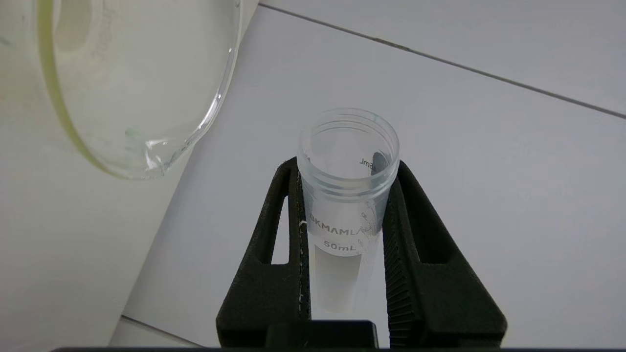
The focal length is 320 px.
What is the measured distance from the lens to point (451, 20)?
15.74 inches

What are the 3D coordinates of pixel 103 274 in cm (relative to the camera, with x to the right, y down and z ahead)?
(-18.0, 8.0, 26.8)

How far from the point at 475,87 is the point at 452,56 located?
4.7cm

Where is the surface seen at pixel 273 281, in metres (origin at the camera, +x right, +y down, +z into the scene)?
(-0.014, 0.034, 0.106)

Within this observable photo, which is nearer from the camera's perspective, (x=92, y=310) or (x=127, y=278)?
(x=92, y=310)

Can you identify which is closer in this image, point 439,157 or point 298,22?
point 439,157

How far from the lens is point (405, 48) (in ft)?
1.295

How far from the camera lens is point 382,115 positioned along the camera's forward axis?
0.377 m

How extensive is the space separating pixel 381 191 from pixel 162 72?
8.34 inches

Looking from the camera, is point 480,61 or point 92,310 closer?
point 92,310

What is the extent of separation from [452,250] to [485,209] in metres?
0.280

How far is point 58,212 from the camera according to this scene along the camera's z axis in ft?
0.656

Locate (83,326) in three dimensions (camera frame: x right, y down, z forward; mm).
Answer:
(-195, 123, 265)

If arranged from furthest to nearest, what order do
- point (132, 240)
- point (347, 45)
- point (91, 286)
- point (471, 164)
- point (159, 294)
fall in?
1. point (347, 45)
2. point (471, 164)
3. point (159, 294)
4. point (132, 240)
5. point (91, 286)

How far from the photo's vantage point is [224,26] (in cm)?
33.1

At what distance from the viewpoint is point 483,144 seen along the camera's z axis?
37.1 centimetres

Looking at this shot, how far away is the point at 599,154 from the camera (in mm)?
369

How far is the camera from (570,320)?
1.103ft

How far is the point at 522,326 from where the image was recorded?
335mm

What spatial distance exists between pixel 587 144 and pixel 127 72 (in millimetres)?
475

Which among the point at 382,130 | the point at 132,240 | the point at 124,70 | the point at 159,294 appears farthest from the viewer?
the point at 159,294

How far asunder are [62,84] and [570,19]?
0.532 m

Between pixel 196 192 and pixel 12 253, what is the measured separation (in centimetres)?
18.4
